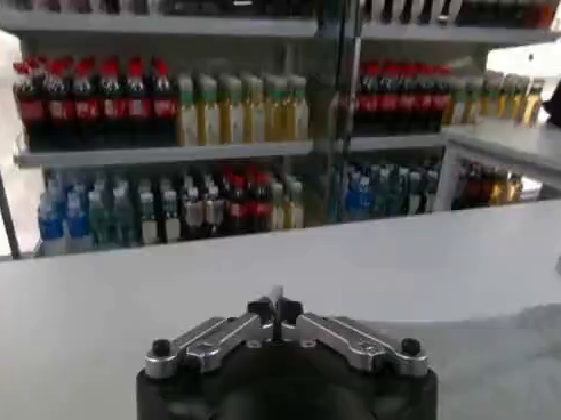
What's the camera's distance to the spot at pixel (245, 27)? Roughly is fine. Tell me briefly.
Answer: It's 109 cm away.
What's the camera depth reading for the spot at pixel (401, 232)? Roughly is fine. Tell me briefly.
Answer: It's about 49 cm away.
If you measured straight from the spot at pixel (401, 232) to the spot at pixel (319, 264) with a ruler, what would you get? Roughly is fine. Tell me briefly.
Answer: Close to 14 cm.
how far is the spot at pixel (334, 217) from the spot at pixel (147, 45) in real life
Roughly is fine. Tell me briefly.
Answer: Somewhere around 89 cm.
From this vantage point, how far off is the spot at pixel (89, 129)? Roughly is fine. Tell me briefly.
Answer: Somewhere near 105 cm.
Need depth of the spot at pixel (319, 264) from the camera. Roughly is fine. Tell me briefly.
Answer: The spot at pixel (319, 264) sits about 40 cm away.
The spot at pixel (245, 27) from the spot at pixel (89, 129), distance? Roughly is fine. Tell me briefly.
Answer: 54 cm or so.
Let me know the depth of the spot at pixel (147, 45). Roughly is fine. Tell me briefly.
Answer: Close to 130 cm.
